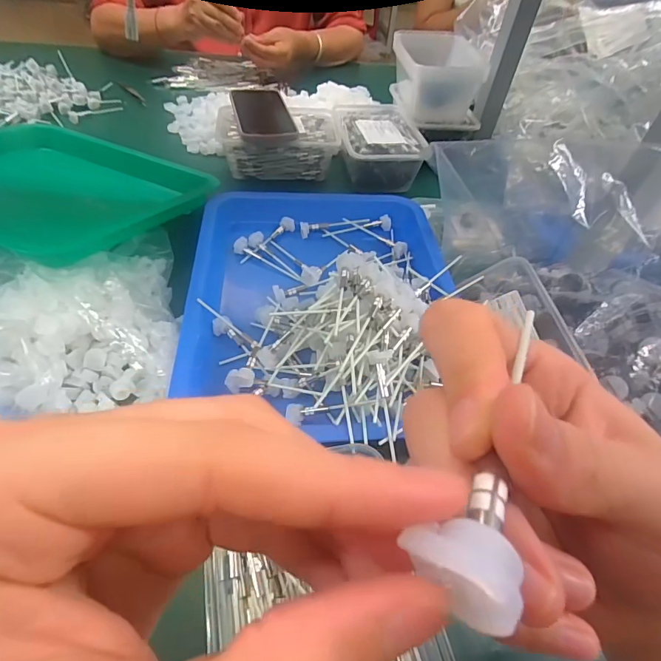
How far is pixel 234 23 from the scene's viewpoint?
2.345 feet

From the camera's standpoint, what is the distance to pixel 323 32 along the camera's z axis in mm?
864

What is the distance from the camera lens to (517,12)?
549 mm

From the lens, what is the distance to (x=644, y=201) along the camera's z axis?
39.4 cm

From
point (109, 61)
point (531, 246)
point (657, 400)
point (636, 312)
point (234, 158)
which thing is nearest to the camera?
point (657, 400)

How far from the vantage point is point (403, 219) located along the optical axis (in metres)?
0.510

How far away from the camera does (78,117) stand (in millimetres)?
671

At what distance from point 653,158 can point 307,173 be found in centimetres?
40.2

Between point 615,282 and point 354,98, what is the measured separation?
522 millimetres

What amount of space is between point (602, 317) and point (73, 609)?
37.8 cm

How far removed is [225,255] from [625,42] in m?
0.666

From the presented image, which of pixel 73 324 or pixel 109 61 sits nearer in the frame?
pixel 73 324

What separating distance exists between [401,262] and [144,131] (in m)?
0.492

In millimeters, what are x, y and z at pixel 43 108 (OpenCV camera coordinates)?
(-453, -351, 652)

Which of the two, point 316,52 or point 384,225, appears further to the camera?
point 316,52

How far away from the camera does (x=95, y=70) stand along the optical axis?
782 mm

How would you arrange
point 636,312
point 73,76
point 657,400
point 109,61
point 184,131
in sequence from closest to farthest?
point 657,400
point 636,312
point 184,131
point 73,76
point 109,61

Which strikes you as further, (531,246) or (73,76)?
(73,76)

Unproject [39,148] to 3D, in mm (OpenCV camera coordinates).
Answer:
(-405, -253, 575)

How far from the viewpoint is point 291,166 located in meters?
0.587

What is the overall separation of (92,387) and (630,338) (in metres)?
0.469

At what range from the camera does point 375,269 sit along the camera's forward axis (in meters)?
0.356

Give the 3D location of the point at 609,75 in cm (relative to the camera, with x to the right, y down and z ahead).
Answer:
(37.2, -33.9, 55.1)
